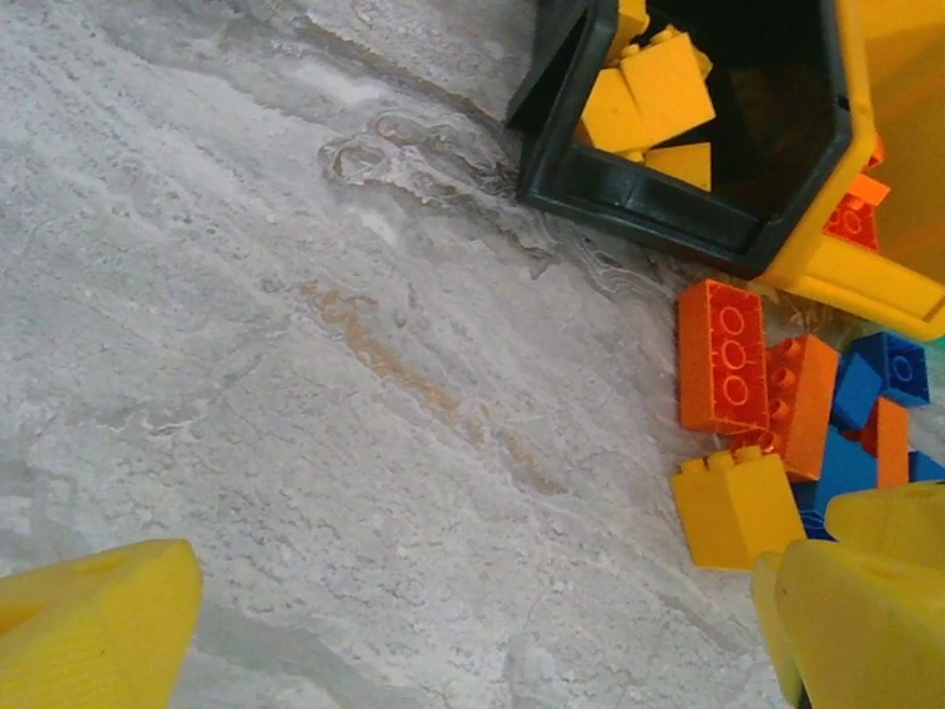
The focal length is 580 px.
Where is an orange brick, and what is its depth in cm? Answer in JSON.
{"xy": [724, 383], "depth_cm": 24.4}
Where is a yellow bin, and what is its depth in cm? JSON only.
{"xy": [891, 37], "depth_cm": 32.0}
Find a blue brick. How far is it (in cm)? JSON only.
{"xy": [858, 384], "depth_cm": 26.1}
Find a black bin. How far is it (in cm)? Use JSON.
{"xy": [778, 133], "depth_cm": 25.5}
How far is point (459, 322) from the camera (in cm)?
22.9
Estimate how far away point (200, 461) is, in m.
0.182
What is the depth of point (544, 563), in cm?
21.6
